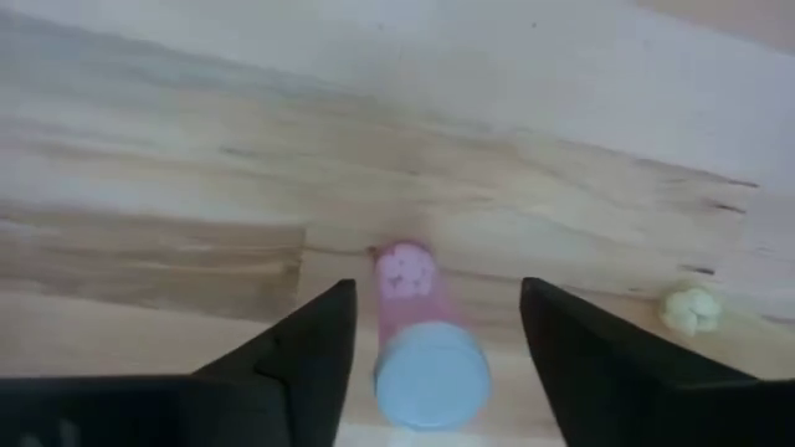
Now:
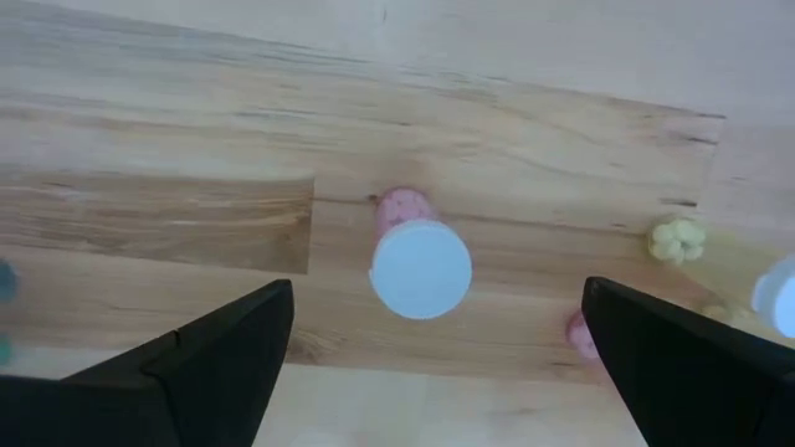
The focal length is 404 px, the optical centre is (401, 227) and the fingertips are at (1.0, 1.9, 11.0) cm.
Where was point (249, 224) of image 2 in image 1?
[229, 271]
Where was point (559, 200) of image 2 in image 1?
[574, 262]
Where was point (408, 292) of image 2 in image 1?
[415, 407]
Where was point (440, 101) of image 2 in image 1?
[455, 150]
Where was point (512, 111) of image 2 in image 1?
[534, 165]
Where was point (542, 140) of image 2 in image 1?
[562, 199]
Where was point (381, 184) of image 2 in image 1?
[382, 236]
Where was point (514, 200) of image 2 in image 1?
[526, 259]
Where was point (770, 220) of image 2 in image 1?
[790, 294]
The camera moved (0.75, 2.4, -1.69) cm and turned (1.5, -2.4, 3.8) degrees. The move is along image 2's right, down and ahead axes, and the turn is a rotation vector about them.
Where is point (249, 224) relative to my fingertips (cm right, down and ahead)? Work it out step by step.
Match in image 1: (229, 271)
Lens distortion: small
With the camera's turn undone = (229, 271) rotated by (-1.5, 2.4, -3.8) degrees = (252, 292)
Shift in y = 292 - 224 = 68 px
Pixels from centre = 292 - 227 = 65 px
Depth = (focal length * move down - pixels from centre * move ahead) / shift = (404 * 2.4 - 65 * (-1.69)) / 68 = (969.6 - (-109.85)) / 68 = 1079.45 / 68 = 15.9 cm
Right of the camera = (x - centre x) * depth / focal length = (249 - 401) * 15.9 / 404 = -6.0 cm
Down from the camera = (y - centre y) * depth / focal length = (224 - 227) * 15.9 / 404 = -0.1 cm
Offset = (right, down, depth) - fingertips = (-6.0, -0.1, 15.9) - (1.0, 1.9, 11.0) = (-7.0, -2.0, 4.9) cm
Would the fingertips close on that exact spot? no
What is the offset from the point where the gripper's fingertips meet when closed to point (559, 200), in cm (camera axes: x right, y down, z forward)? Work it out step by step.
Match in image 1: (574, 262)
Lens distortion: small
With the camera's turn undone = (574, 262) rotated by (-1.5, 2.4, -3.8) degrees = (597, 261)
Shift in y = 261 - 200 = 61 px
Pixels from centre = 261 - 227 = 34 px
Depth = (focal length * move down - pixels from centre * move ahead) / shift = (404 * 2.4 - 34 * (-1.69)) / 61 = (969.6 - (-57.46)) / 61 = 1027.06 / 61 = 16.8 cm
Right of the camera = (x - centre x) * depth / focal length = (559 - 401) * 16.8 / 404 = 6.6 cm
Down from the camera = (y - centre y) * depth / focal length = (200 - 227) * 16.8 / 404 = -1.1 cm
Offset = (right, down, depth) - fingertips = (6.6, -1.1, 16.8) - (1.0, 1.9, 11.0) = (5.6, -3.0, 5.8) cm
Would the fingertips close on that exact spot? no
